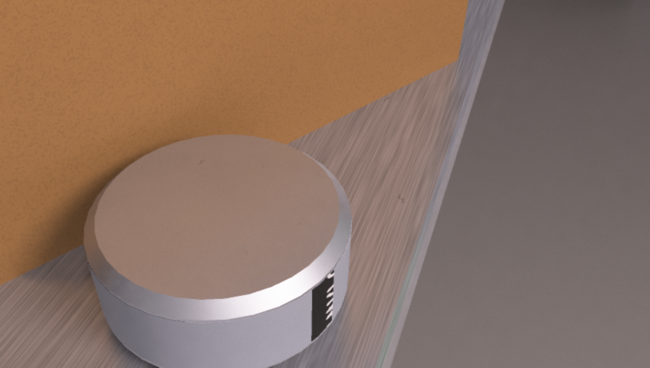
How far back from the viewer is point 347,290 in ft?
0.761

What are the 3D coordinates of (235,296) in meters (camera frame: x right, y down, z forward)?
(-0.025, 0.031, 0.184)

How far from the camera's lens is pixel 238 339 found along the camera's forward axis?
0.190 meters

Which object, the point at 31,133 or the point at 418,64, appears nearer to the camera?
the point at 31,133

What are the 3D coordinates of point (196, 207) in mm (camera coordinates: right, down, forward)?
(-41, 7, 211)

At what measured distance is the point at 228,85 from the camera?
10.03 inches

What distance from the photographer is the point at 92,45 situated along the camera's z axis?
0.682ft

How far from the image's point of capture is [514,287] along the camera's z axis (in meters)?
1.216

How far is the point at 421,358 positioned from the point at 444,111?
84.6 centimetres

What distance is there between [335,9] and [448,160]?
8.2 centimetres

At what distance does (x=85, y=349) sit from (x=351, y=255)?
0.096m

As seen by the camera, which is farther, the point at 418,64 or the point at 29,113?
the point at 418,64

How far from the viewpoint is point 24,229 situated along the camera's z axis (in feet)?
0.740

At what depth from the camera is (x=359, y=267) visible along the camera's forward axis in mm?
240

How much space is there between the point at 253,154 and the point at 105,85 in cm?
5.4

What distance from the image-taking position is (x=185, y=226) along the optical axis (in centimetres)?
20.5

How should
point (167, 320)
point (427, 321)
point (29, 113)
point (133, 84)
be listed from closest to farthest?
point (167, 320)
point (29, 113)
point (133, 84)
point (427, 321)
